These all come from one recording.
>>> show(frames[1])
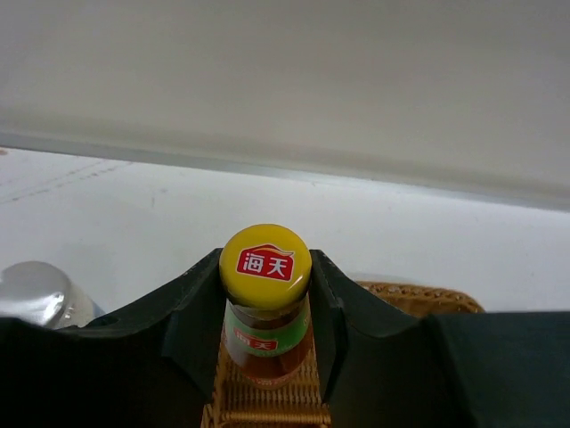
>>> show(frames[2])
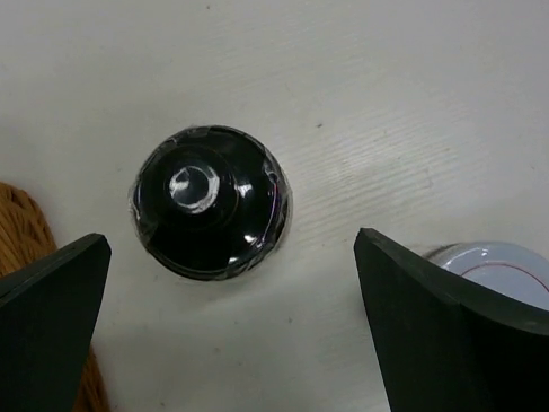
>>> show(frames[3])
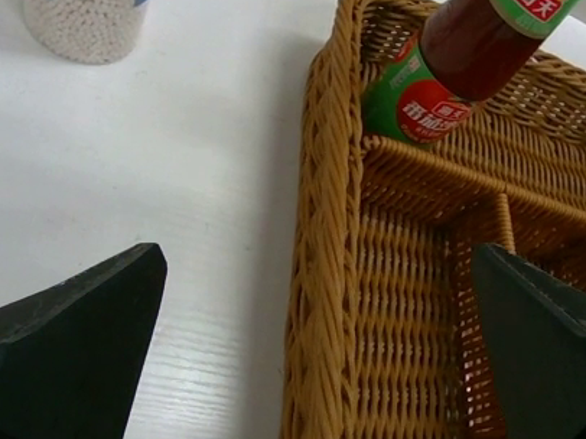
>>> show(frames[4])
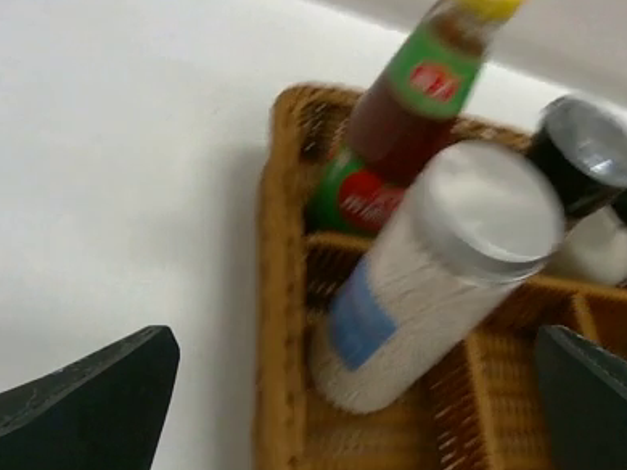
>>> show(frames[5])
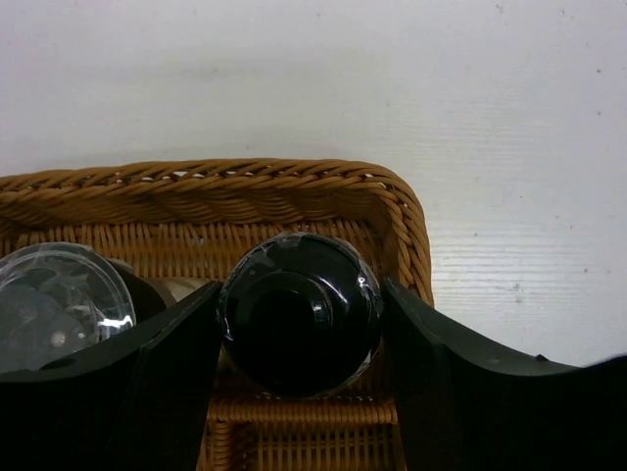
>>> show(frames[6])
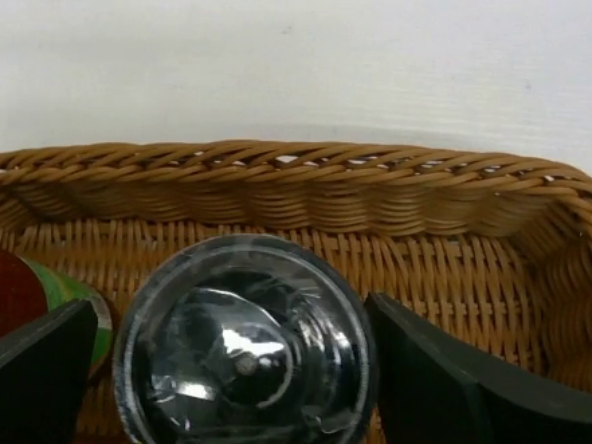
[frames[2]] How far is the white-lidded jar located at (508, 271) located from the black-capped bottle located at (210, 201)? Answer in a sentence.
The white-lidded jar located at (508, 271) and the black-capped bottle located at (210, 201) sit about 4.5 inches from each other.

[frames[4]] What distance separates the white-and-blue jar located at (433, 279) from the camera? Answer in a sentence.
The estimated depth of the white-and-blue jar located at (433, 279) from the camera is 9.4 inches.

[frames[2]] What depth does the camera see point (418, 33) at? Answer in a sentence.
From where the picture was taken, point (418, 33) is about 11.1 inches away.

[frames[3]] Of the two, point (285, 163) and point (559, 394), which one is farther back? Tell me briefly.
For point (285, 163) versus point (559, 394), the deeper object is point (285, 163).

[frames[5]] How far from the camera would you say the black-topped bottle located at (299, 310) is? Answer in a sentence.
The z-distance from the camera to the black-topped bottle located at (299, 310) is 4.5 inches.

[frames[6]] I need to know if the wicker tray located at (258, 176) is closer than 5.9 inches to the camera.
No.

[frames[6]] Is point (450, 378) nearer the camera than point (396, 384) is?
Yes.

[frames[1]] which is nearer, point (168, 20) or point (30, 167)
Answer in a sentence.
Of point (168, 20) and point (30, 167), the lower depth value goes to point (168, 20).

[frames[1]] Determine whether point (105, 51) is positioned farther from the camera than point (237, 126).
No.

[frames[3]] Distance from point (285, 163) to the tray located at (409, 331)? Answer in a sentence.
Point (285, 163) lies at a distance from the tray located at (409, 331) of about 4.6 inches.

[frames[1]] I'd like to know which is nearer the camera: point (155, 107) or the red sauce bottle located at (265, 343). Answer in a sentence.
Of point (155, 107) and the red sauce bottle located at (265, 343), the lower depth value goes to the red sauce bottle located at (265, 343).

